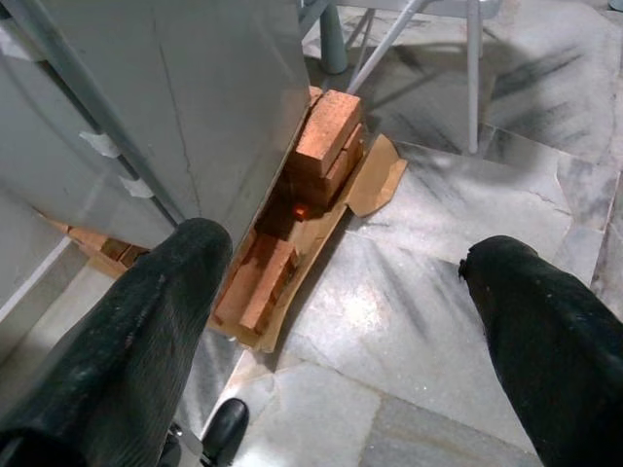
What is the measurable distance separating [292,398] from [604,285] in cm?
67.6

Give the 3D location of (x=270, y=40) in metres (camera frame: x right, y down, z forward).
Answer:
(-0.064, -0.306, 0.641)

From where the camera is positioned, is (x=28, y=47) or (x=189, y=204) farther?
(x=189, y=204)

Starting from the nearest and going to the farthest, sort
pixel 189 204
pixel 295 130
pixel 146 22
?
1. pixel 146 22
2. pixel 189 204
3. pixel 295 130

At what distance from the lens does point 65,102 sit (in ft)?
1.240

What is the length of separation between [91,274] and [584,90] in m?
1.378

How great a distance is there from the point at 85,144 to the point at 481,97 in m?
1.027

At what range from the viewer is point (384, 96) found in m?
1.151

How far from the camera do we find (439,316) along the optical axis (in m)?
0.812

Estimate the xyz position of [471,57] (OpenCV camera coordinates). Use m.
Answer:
(0.324, -0.344, 0.793)

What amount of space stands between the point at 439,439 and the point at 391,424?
8.5cm

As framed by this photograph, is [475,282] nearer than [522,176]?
Yes

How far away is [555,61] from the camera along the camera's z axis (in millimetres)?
1154

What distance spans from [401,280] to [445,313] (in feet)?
0.363

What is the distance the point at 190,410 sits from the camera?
779mm

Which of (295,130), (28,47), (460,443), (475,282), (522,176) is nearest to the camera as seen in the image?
(475,282)

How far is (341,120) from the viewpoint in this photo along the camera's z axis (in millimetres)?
856

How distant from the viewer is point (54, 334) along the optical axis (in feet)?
2.986

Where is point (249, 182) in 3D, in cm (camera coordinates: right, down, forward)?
(-10.3, -8.1, 68.2)

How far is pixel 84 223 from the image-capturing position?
0.738m

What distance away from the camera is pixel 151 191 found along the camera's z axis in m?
0.486

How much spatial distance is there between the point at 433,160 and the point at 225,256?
0.985 m
